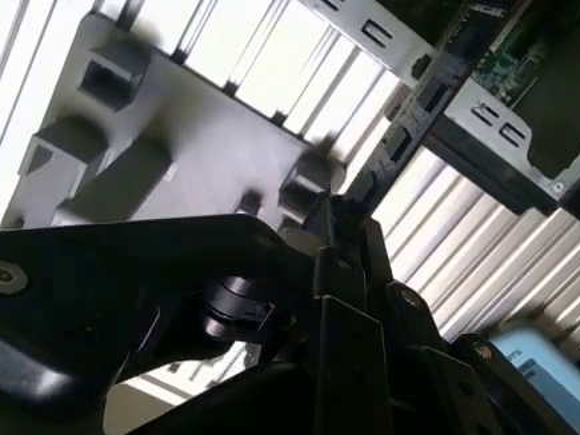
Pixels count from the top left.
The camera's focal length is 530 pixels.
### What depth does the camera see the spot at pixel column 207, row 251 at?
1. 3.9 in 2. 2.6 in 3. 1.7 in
1

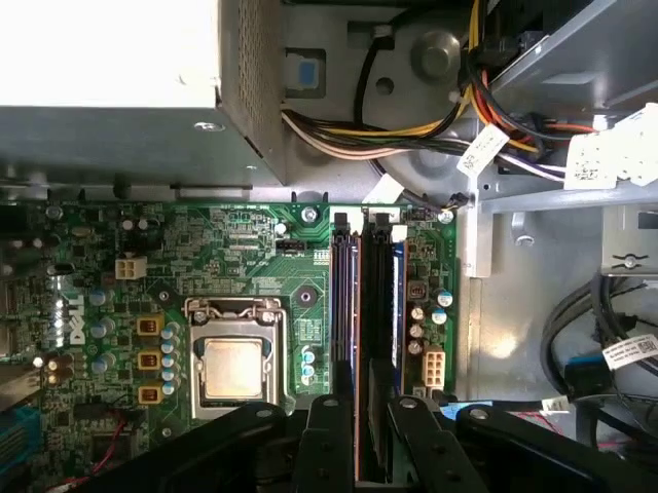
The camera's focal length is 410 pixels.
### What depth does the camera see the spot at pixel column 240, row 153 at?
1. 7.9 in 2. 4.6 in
2

